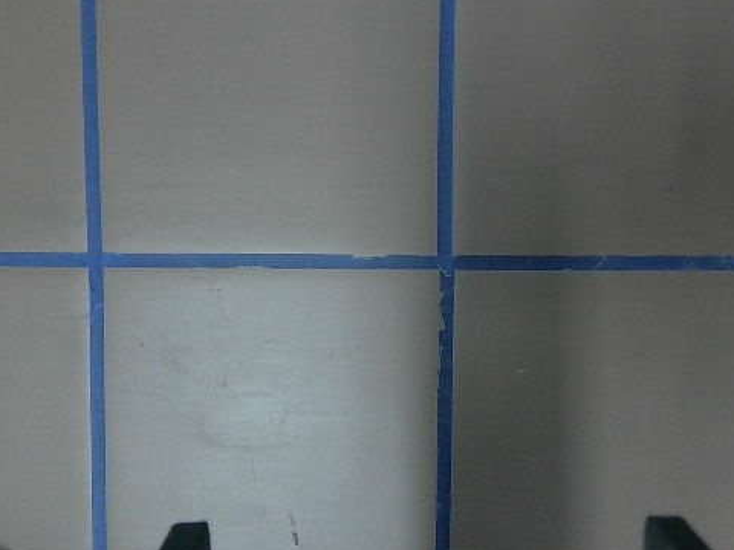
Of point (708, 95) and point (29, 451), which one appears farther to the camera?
point (29, 451)

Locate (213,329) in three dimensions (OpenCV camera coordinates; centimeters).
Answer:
(-10.6, 3.8, 48.9)

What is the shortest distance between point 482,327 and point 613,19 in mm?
223

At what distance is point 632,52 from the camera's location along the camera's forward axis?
1.534 ft

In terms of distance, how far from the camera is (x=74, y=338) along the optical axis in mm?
492

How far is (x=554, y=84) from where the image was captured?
471 mm

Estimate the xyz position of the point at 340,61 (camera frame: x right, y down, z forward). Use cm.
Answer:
(-1.8, -14.3, 47.3)

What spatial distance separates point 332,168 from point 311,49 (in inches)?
3.16

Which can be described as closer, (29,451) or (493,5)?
(493,5)

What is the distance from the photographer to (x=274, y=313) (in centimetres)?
48.7

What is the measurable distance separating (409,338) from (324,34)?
0.697ft

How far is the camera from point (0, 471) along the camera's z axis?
0.501 m

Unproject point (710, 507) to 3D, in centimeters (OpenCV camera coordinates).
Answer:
(23.8, 16.2, 48.9)

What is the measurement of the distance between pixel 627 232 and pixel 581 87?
102 millimetres

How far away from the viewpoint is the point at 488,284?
1.580ft

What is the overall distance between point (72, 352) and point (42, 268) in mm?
62

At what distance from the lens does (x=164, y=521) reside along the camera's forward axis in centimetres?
50.0

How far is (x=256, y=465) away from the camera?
49.5 cm

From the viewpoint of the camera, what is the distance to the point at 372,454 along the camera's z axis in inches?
19.40

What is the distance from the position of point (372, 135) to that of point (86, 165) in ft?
0.642
